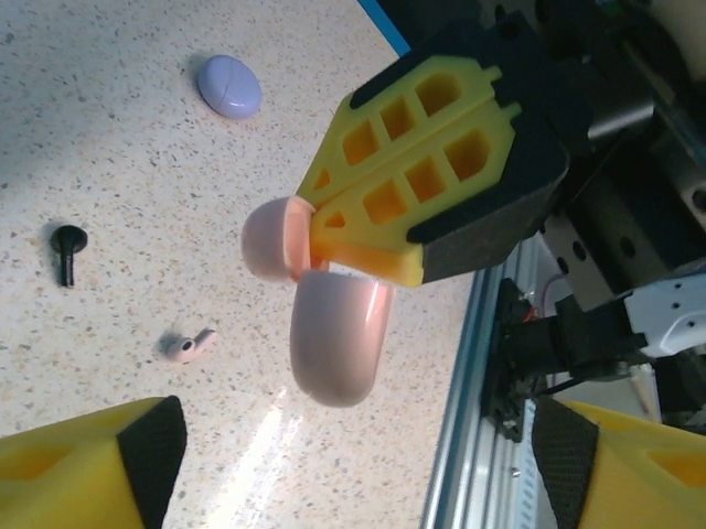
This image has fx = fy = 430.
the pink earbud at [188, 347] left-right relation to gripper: Left
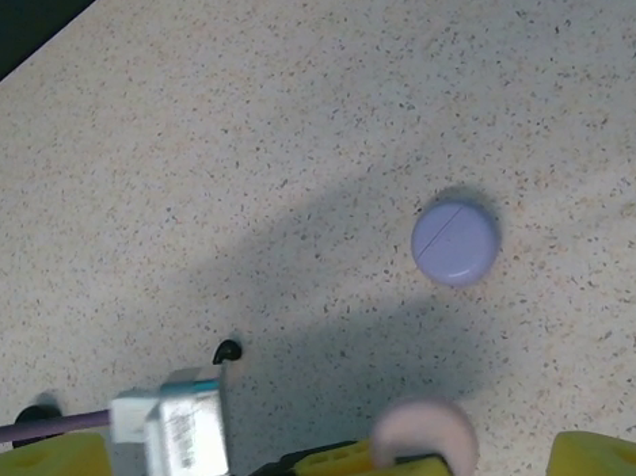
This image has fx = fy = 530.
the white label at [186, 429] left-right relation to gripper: Left
